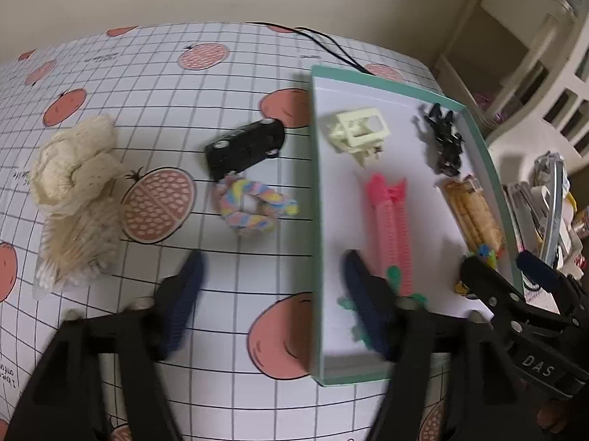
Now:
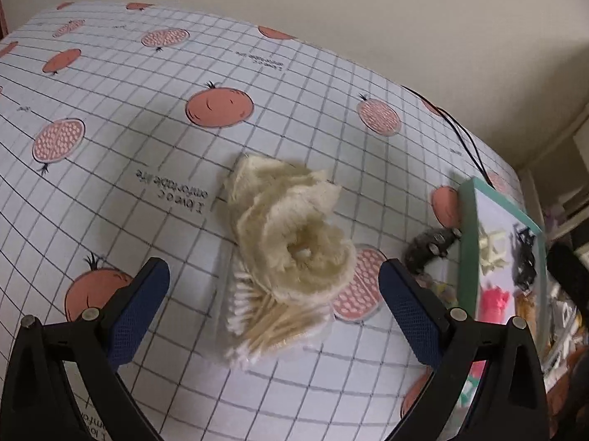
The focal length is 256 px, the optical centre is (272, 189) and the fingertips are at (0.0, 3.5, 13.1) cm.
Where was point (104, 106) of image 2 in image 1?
[0, 140]
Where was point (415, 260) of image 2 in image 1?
[216, 165]
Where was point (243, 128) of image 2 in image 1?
[75, 115]
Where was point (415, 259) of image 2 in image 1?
[214, 163]
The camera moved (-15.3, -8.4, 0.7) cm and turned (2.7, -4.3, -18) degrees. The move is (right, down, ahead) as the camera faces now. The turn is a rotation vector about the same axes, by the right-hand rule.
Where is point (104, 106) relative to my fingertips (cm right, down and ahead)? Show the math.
Match in image 1: (0, 140)
Lens distortion: too large to triangulate
Depth by eye ≈ 22.5 cm
Right of the camera ≈ -18.5 cm
Down from the camera ≈ -9.1 cm
From the fingertips = (right, down, depth) - fingertips = (-18.5, -9.1, 22.5) - (0.0, 3.5, 13.1) = (-18.5, -12.6, 9.4) cm
Between the fingers? no
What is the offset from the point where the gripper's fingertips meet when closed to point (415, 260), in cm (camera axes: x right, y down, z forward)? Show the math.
Match in image 1: (216, 165)
Lens distortion: too large to triangulate
Depth by eye ≈ 19.0 cm
Right of the camera ≈ 12.4 cm
Down from the camera ≈ 6.2 cm
From the fingertips = (right, down, depth) - fingertips = (12.4, 6.2, 19.0) - (0.0, 3.5, 13.1) = (12.4, 2.7, 5.9) cm
Between the fingers? no
